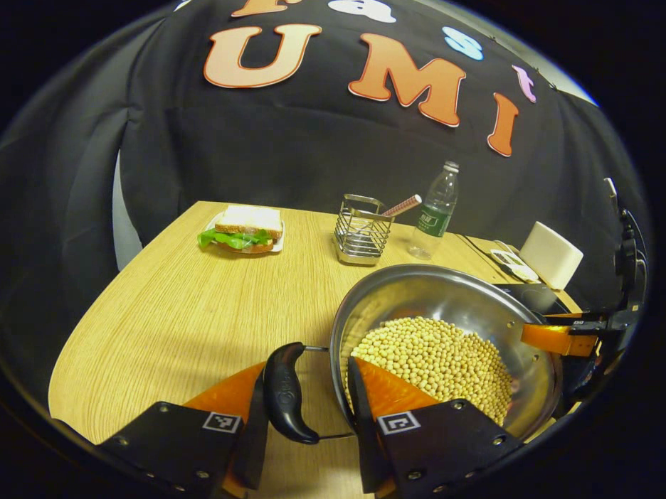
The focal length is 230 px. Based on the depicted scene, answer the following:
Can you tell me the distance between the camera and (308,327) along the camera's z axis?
0.24m

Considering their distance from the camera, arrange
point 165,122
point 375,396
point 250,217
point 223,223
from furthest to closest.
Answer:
point 165,122, point 250,217, point 223,223, point 375,396

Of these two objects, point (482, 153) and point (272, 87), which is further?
point (482, 153)

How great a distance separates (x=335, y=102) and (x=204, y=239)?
0.53 metres

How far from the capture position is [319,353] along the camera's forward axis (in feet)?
0.67

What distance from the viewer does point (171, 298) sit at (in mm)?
211

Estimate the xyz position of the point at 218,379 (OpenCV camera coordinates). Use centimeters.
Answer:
(-9.4, 12.7, 14.7)

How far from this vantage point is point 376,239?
411mm

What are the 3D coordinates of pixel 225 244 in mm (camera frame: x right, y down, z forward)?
(-156, -9, 304)

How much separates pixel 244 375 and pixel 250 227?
0.26 meters

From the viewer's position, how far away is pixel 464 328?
246mm

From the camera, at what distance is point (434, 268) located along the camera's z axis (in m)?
0.25

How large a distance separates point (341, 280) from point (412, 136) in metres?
0.55

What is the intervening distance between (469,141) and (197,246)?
0.84 m

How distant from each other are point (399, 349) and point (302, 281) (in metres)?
0.17

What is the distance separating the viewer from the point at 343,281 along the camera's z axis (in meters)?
0.34

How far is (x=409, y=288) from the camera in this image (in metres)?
0.24

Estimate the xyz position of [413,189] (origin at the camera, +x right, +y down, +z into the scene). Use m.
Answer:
(0.265, -0.219, 0.683)

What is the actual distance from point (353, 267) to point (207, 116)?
1.973 feet

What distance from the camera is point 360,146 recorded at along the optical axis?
58.7 cm

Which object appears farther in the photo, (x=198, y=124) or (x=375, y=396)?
(x=198, y=124)

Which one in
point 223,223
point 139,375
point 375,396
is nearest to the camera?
point 375,396

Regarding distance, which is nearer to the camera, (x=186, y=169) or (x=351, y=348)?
(x=351, y=348)
